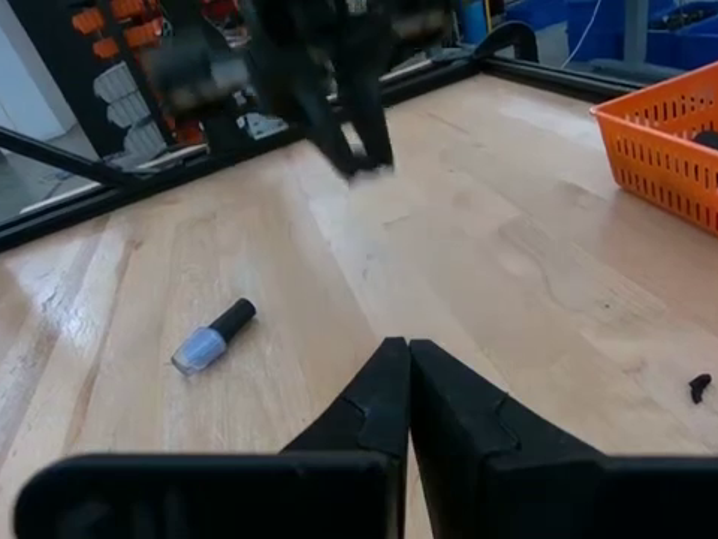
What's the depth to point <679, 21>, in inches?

About 105.6 inches

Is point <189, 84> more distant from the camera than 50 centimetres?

No

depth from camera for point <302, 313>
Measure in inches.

About 13.0 inches

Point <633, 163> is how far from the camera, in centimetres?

About 32.1 centimetres

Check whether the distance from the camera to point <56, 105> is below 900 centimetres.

Yes

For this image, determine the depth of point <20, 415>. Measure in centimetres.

About 32.1 centimetres

